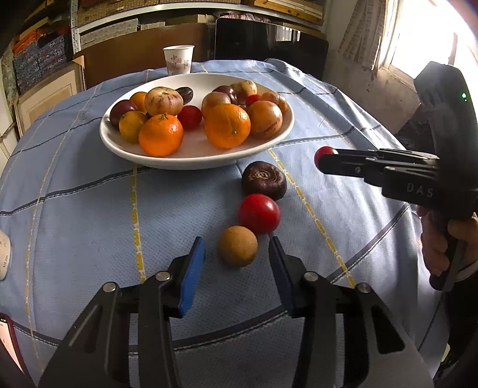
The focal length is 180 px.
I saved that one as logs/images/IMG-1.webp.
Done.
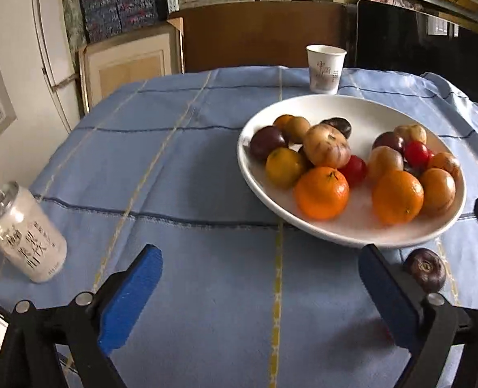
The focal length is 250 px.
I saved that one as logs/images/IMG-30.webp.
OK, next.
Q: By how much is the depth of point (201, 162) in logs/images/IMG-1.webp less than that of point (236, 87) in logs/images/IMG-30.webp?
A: 31.6 centimetres.
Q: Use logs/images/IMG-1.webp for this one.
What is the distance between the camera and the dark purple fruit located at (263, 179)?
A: About 15.6 centimetres.
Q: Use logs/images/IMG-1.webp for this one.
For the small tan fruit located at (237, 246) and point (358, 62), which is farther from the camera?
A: Point (358, 62).
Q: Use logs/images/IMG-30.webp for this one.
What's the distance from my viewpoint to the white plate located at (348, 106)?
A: About 31.8 centimetres.
